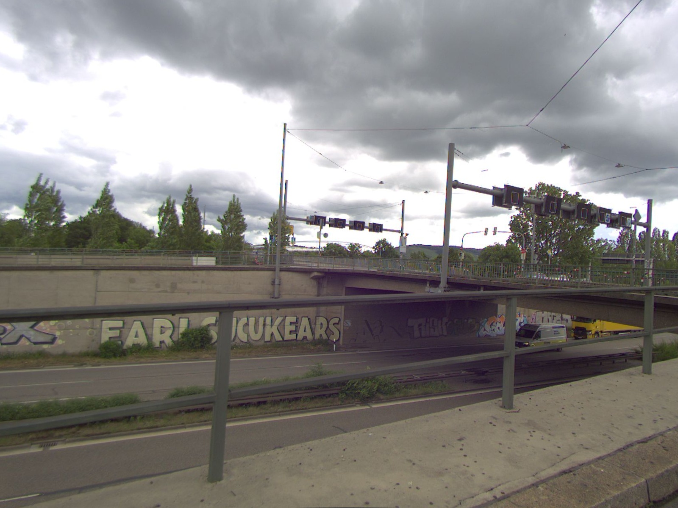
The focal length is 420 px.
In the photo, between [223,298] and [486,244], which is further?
[486,244]

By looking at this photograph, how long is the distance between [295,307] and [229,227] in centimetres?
1342

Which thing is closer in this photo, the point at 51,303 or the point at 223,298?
the point at 51,303

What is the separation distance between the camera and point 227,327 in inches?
1322

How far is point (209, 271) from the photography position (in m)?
33.0

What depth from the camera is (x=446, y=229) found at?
81.8 ft

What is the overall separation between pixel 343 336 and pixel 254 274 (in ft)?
33.0

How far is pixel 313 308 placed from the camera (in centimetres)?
3717

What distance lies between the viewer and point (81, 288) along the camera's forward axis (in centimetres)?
2888

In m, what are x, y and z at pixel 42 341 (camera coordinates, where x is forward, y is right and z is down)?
(27.82, -19.43, 5.52)

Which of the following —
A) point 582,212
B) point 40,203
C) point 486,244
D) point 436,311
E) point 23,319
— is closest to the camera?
point 23,319

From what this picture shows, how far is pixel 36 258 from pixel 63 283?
697 centimetres

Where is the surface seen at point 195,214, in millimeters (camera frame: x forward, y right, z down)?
(48103, -16335, -4325)

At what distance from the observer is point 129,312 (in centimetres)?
3026

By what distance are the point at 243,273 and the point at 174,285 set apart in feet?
17.3

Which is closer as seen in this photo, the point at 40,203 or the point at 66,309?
the point at 66,309

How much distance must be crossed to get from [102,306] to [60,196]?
64.3 ft

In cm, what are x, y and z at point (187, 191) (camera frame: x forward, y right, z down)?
(4871, -1747, -697)

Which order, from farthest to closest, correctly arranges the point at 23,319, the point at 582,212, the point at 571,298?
the point at 582,212 → the point at 23,319 → the point at 571,298

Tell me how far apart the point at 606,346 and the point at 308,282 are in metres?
31.6

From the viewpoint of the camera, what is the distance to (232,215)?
4481 centimetres

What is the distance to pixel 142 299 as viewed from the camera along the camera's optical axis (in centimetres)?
3068

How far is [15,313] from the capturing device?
2717cm
